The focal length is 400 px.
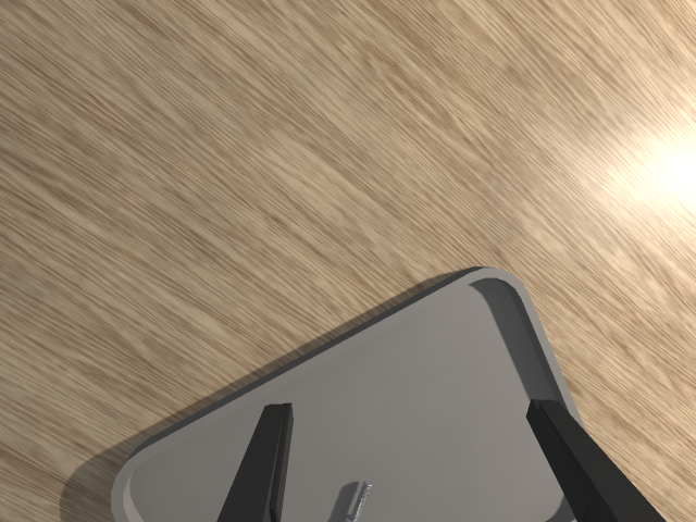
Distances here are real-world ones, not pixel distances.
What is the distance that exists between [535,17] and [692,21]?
0.439 ft

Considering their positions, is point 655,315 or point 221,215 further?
point 655,315

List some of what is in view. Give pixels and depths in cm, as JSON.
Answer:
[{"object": "tray", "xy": [383, 421], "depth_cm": 27.0}, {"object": "bolt", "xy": [359, 502], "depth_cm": 26.2}]

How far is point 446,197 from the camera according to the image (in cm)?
27.2

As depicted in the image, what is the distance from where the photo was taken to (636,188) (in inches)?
11.86

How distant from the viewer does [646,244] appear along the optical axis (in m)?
0.306

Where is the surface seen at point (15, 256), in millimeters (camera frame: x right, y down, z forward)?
(-188, -3, 225)

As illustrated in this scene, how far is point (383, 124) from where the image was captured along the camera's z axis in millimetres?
261

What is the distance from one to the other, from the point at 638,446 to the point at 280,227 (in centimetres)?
32.8

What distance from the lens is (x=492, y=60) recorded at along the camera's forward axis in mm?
273

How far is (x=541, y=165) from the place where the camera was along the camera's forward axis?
285 mm

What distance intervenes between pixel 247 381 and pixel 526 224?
221 millimetres

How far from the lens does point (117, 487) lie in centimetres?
22.9

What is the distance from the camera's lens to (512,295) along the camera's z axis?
280 millimetres

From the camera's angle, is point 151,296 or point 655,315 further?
point 655,315

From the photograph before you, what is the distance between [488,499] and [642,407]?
145mm

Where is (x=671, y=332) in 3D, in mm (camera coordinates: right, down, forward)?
(257, 57, 315)

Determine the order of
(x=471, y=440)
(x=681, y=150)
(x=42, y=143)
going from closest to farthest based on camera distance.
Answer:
(x=42, y=143) < (x=471, y=440) < (x=681, y=150)
